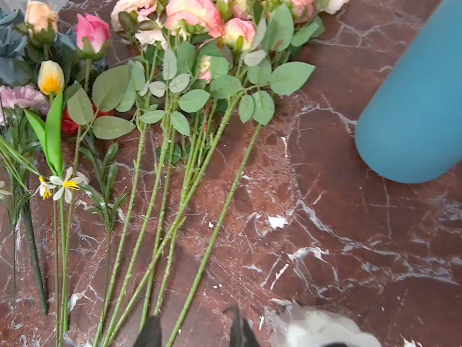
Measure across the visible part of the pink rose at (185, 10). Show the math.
Actual size: about 7.2 cm
Edge pixels: (166, 9), (219, 14)
Size in pixels = sqrt((219 - 166)^2 + (14 - 9)^2) = 53 px
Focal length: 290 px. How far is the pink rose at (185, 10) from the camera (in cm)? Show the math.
Depth = focal length * actual size / size in pixels = 290 * 7.2 / 53 = 39.4 cm
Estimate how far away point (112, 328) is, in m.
0.324
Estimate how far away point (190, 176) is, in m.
0.360
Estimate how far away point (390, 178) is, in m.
0.312
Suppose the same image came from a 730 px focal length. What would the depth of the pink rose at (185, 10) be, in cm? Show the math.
Depth = focal length * actual size / size in pixels = 730 * 7.2 / 53 = 99.2 cm
